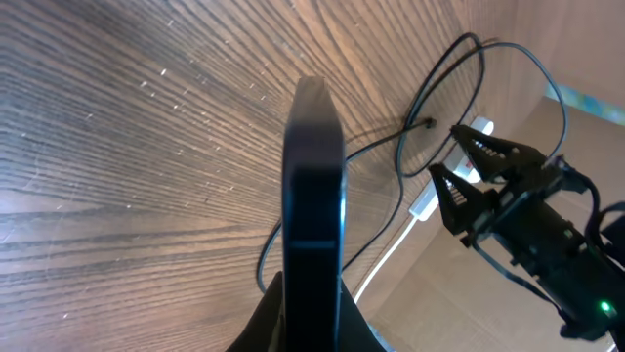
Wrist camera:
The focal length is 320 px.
1. The spot at (x=315, y=196) closer than the spot at (x=234, y=35)? True or false?
true
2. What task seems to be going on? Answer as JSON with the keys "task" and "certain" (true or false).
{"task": "possibly handling cables or plugs, but no clear action is visible", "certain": false}
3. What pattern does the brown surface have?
wood grain with small pale flecks
4. Calculate the distance from the spot at (x=315, y=196) to the spot at (x=530, y=20). [centimeters]
about 56.6 cm
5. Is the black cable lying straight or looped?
The black cable is loosely looped.
